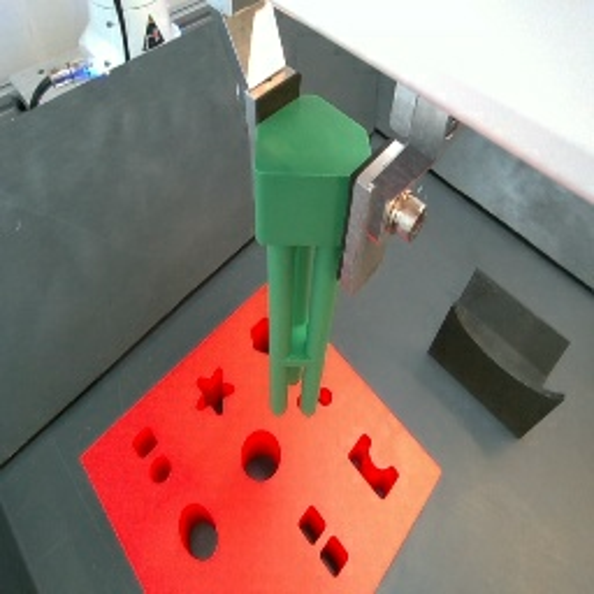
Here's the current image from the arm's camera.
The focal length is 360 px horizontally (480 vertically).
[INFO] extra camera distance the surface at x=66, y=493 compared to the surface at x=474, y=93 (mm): 279
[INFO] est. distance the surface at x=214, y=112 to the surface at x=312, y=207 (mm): 380
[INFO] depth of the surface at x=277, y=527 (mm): 298
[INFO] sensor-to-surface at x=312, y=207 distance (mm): 129
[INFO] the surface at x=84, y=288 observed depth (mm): 384
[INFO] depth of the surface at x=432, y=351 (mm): 434
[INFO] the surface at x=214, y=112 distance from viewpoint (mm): 460
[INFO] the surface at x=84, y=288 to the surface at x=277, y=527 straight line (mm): 270
